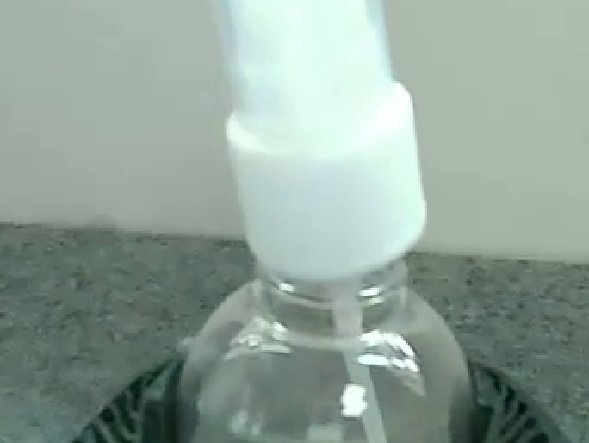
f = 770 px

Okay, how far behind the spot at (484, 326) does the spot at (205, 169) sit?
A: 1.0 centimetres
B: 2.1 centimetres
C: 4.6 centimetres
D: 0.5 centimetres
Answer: C
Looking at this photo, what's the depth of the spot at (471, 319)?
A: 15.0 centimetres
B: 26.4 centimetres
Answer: B
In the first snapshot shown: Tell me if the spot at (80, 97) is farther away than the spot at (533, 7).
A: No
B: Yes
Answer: B
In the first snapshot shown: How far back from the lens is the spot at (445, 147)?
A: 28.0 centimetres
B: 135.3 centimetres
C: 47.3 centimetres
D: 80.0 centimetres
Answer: A
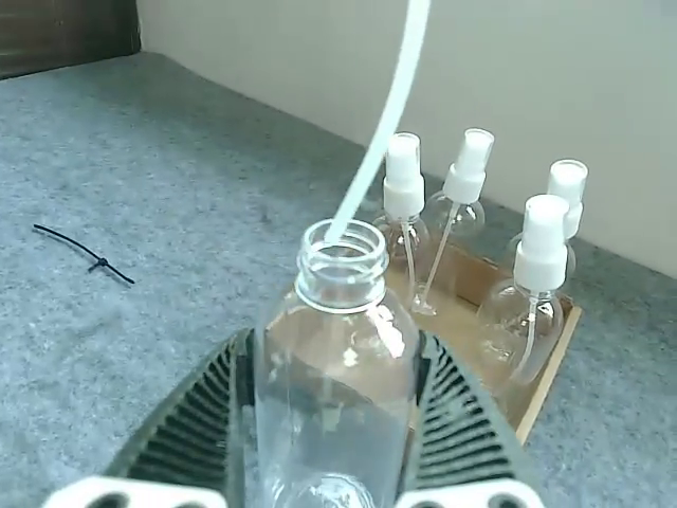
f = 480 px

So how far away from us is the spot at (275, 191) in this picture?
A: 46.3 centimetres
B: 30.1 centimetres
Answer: A
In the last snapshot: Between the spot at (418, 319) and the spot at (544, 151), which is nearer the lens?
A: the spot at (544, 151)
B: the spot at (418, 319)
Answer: B
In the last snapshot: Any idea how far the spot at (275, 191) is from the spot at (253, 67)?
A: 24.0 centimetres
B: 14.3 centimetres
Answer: A
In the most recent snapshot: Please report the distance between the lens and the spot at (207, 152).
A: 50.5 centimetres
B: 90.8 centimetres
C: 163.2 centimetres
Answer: A
